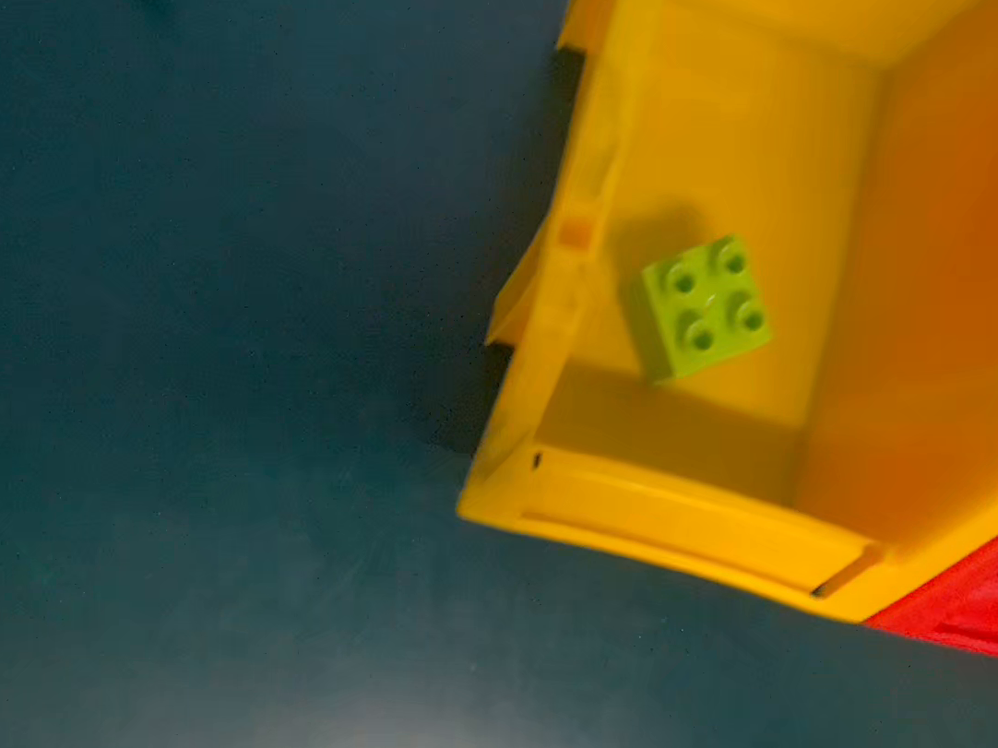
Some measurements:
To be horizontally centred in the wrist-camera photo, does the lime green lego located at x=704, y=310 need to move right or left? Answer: Left
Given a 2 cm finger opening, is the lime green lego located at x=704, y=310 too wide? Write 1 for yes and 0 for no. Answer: 1
